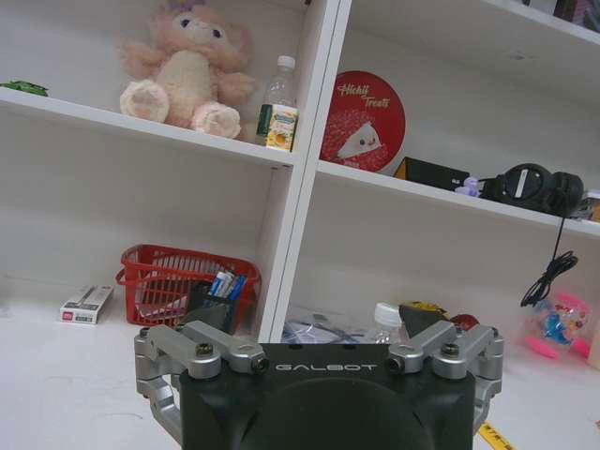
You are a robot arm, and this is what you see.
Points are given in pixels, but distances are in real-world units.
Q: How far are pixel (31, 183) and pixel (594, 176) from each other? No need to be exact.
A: 1368 mm
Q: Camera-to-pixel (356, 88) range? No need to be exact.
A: 755 mm
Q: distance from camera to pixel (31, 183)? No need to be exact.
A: 725 mm
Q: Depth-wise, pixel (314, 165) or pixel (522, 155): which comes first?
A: Pixel (314, 165)
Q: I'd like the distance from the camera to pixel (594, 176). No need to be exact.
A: 990 mm
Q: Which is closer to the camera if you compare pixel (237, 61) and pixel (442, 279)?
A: Pixel (237, 61)
